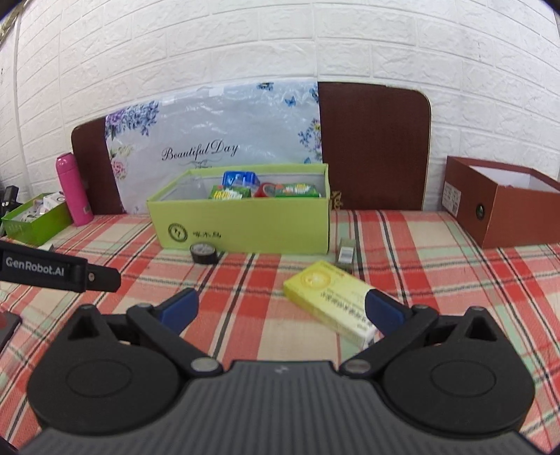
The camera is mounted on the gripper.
* **lens-to-black tape roll seen at (204,253) distance:** 0.358 meters
* **additional distance the surface at (253,30) beyond the yellow carton seen at (333,301):** 0.118 meters
* **depth of the surface at (287,122):** 0.438 meters
* **distance camera to the brown box seen at (504,203):** 0.282 meters
* **Euclidean distance the surface at (195,161) to the yellow carton seen at (333,301):** 0.385 meters
* **distance from the brown box seen at (504,203) to the black tape roll seen at (204,253):** 0.457 meters
* **distance the surface at (68,253) to the surface at (253,30):** 0.574 meters
